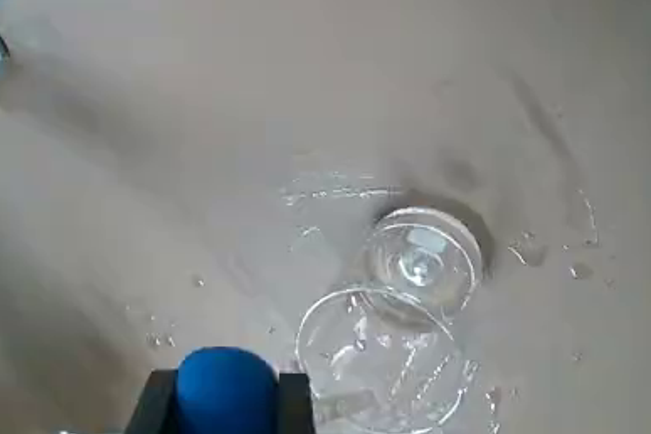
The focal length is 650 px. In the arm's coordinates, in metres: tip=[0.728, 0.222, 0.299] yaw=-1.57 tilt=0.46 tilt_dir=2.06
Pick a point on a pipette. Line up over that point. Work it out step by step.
Pipette: pixel (227, 429)
Spot straight below the gripper: (441, 122)
Offset right in the picture ≈ 0.010 m, after correcting for the viewing angle (in raw pixels, the point is left of the landing spot)
Offset up in the picture ≈ 0.011 m, after correcting for the viewing angle (in raw pixels, the point is below the landing spot)
Picture right, in the arm's axes = (cos(yaw), sin(yaw)) = (cos(-1.57), sin(-1.57)) = (0.001, -1.000)
Picture up, in the arm's axes = (-sin(yaw), cos(yaw)) = (1.000, 0.001)
Move = offset right × picture right + offset up × picture up = 0.010 × (0.001, -1.000) + 0.011 × (1.000, 0.001) = (0.011, -0.010) m
Target = tip + move = (0.728, 0.222) + (0.011, -0.010) = (0.739, 0.212) m
Length of the move = √(0.011² + (-0.010)²) = 0.015 m
Lined up to begin with (within 0.02 m)? 0.015 < 0.02, so yes
